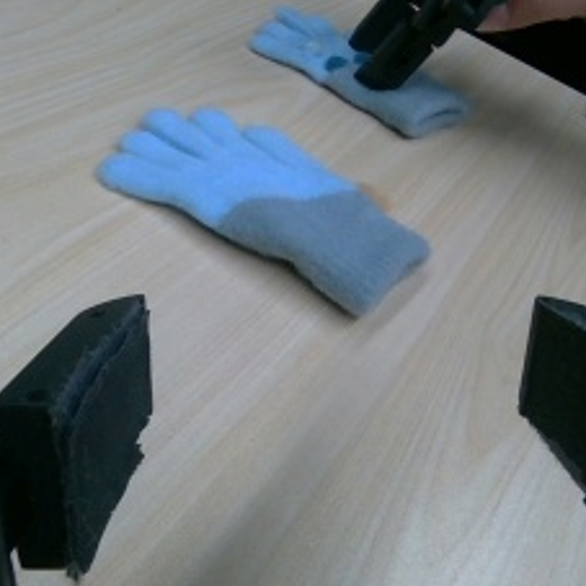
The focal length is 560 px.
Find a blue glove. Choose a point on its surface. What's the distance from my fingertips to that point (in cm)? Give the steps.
Where the fingertips would meet: at (340, 329), depth ~ 11.2 cm
Blue glove: at (233, 174), depth ~ 23.3 cm
Ahead = object depth - fingertip depth = 23.3 - 11.2 = 12.1 cm
Right of the fingertips ~ -3.3 cm
Down from the fingertips ~ -5.7 cm
Distance = sqrt(ahead**2 + right**2 + down**2) = sqrt(12.1**2 + (-3.3)**2 + (-5.7)**2) = 13.8 cm
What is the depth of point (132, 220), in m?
0.22
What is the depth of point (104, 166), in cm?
22.7
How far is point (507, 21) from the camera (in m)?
0.29
